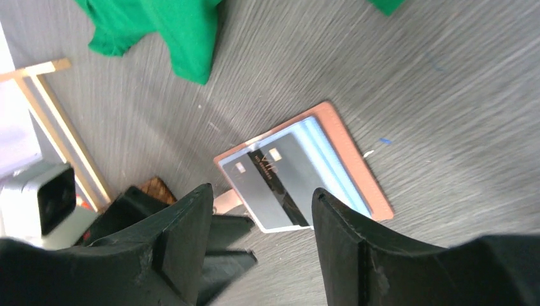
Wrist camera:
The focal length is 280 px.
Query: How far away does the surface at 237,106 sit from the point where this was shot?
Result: 0.247 m
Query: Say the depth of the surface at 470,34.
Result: 0.132 m
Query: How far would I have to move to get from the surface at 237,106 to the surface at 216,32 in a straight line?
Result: 0.063 m
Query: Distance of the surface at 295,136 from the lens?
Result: 0.214 m
